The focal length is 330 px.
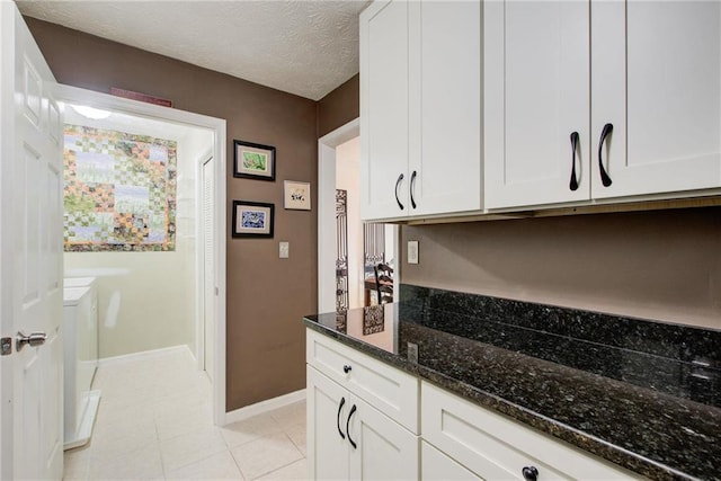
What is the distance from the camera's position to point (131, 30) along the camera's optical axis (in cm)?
178

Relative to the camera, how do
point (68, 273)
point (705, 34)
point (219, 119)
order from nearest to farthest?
point (705, 34) → point (219, 119) → point (68, 273)

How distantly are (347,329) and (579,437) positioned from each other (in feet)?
2.69

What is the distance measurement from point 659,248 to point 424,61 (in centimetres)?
101

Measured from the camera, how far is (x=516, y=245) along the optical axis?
1332 mm

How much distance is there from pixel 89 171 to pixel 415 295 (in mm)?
3422

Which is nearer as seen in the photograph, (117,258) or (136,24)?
(136,24)

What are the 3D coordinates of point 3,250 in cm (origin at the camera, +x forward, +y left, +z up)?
(104, 111, -3)

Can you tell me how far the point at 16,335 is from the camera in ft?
3.57

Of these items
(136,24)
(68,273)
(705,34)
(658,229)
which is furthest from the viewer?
(68,273)

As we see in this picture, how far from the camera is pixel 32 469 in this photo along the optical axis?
1.25 meters

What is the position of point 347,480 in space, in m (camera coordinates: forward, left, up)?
(1.19, 0.05, -0.86)

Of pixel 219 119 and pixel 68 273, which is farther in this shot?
pixel 68 273

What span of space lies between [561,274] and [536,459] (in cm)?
72

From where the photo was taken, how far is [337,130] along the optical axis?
2432 millimetres

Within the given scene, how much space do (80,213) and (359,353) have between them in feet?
11.2

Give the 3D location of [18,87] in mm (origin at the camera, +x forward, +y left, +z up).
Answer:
(1109, 1143, 512)

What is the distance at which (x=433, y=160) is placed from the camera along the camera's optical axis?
4.13 feet

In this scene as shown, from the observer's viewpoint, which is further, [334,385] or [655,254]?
[334,385]

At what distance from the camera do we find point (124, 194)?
340 cm

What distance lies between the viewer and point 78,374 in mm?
2066

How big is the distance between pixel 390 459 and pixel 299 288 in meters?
1.70

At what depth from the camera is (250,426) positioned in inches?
87.4
